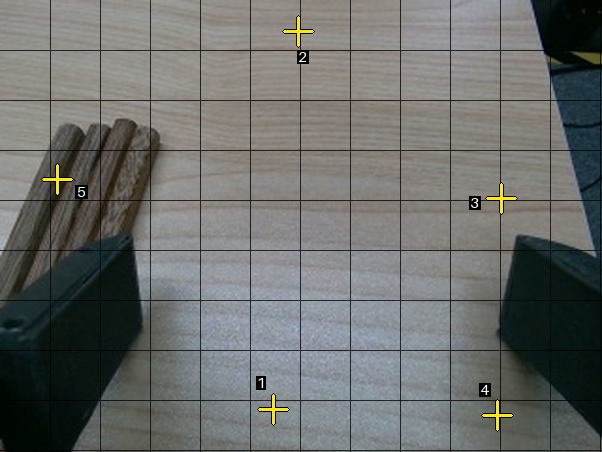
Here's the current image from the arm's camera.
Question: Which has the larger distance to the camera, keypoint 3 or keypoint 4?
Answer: Keypoint 3.

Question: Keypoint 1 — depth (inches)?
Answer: 3.5 inches.

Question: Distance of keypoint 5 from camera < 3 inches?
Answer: No.

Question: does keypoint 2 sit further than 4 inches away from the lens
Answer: Yes.

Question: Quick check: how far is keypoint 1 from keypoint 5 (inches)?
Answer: 3.2 inches.

